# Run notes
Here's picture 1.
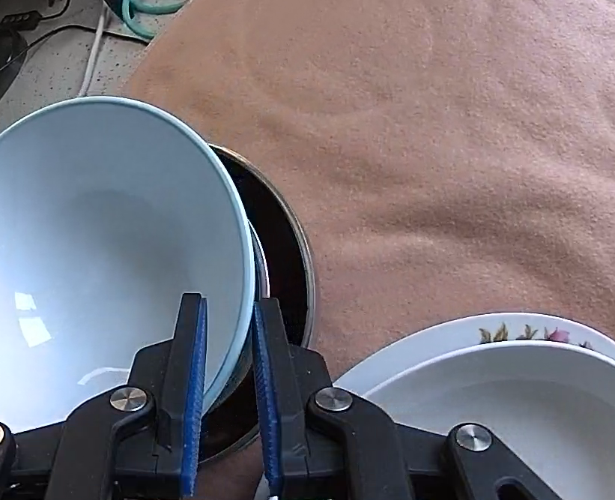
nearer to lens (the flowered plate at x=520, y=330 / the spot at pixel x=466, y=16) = The flowered plate at x=520, y=330
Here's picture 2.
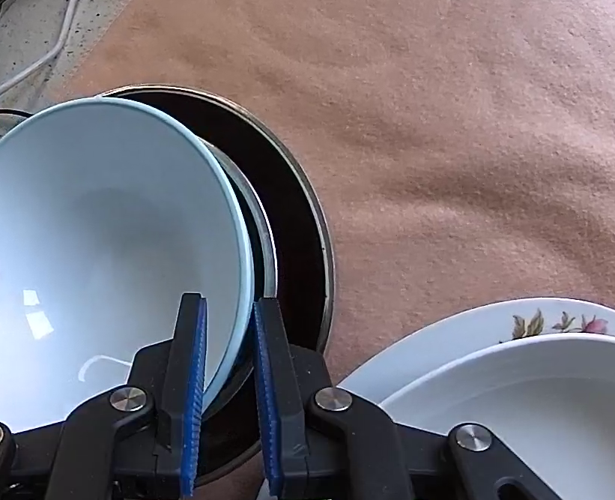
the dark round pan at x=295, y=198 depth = 136 mm
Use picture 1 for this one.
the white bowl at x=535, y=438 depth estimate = 171 mm
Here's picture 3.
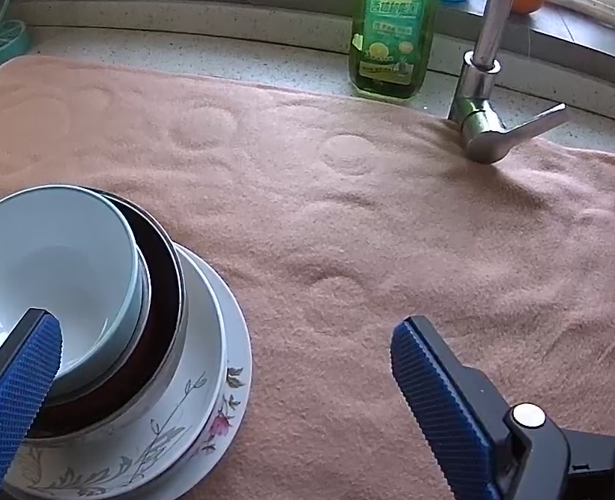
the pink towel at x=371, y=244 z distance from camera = 350 mm
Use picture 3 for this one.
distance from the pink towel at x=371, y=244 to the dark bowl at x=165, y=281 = 186 mm
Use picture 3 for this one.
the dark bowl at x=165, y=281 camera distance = 203 mm
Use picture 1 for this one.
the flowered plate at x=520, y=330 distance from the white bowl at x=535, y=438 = 49 mm
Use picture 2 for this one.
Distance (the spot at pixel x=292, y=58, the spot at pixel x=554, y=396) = 196 mm
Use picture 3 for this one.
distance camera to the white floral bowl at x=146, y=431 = 237 mm
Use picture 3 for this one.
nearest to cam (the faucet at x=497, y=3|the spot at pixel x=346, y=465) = The spot at pixel x=346, y=465
